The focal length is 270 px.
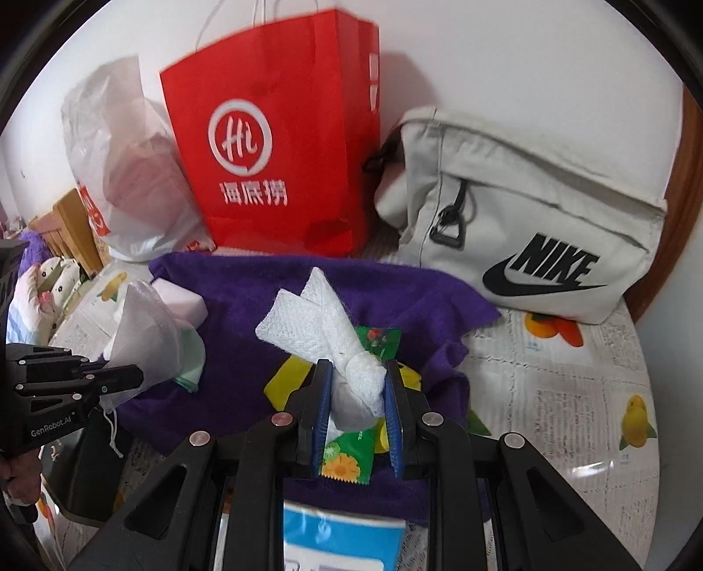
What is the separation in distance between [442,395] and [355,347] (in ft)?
0.28

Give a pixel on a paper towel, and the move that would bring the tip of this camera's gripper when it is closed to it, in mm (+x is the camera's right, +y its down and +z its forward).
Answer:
[325,334], offset (-17, -18, 9)

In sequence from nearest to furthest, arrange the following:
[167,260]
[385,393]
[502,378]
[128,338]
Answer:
[385,393] < [128,338] < [502,378] < [167,260]

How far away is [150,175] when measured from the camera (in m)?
0.26

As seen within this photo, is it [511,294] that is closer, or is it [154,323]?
[154,323]

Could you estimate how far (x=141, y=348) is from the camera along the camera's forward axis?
0.503 ft

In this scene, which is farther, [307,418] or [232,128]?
[232,128]

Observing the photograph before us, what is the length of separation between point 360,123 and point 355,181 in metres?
0.06

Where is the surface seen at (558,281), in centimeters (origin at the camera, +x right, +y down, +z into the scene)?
(19.4, -1.6, 20.8)

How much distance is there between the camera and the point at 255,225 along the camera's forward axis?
0.991ft

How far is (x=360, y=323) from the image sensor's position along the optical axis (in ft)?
0.81

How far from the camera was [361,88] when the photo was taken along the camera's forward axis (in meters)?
0.20

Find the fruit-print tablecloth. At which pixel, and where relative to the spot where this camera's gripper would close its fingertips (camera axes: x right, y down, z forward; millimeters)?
[571,395], offset (206, 58, 58)

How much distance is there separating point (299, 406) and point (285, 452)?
0.059 feet

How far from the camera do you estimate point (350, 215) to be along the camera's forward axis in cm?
26.7

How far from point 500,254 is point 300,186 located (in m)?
0.20

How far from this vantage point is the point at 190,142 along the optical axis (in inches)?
9.24

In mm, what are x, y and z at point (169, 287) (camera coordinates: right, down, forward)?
(-205, -12, 245)

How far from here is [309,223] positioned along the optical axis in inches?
10.96
